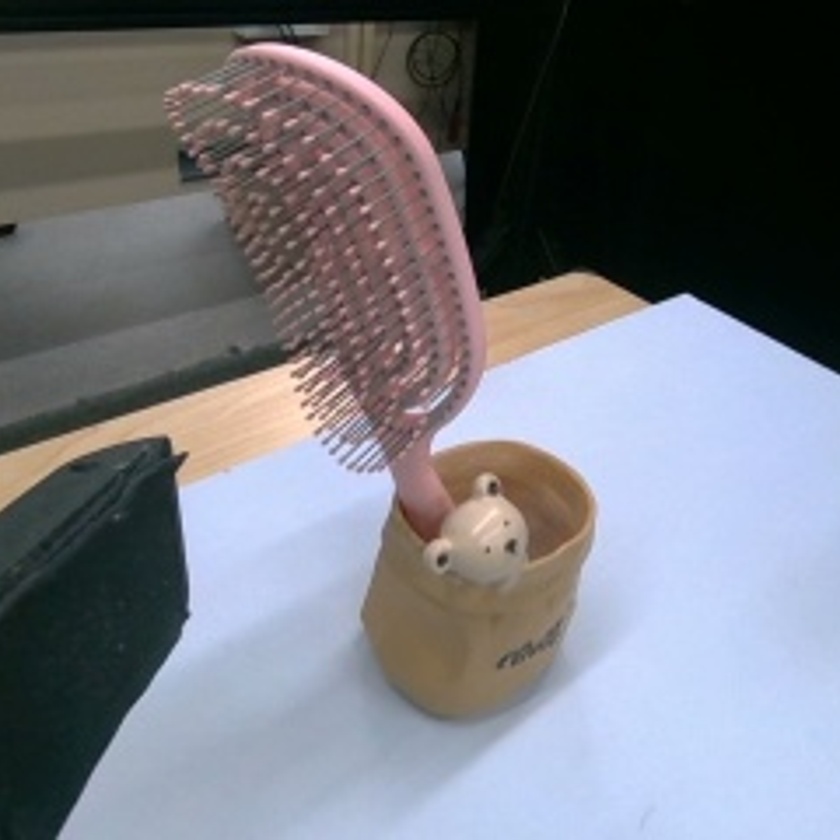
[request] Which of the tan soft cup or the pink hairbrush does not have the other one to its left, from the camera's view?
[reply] The pink hairbrush.
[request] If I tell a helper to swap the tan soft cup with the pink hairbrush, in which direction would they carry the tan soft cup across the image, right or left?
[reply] Left.
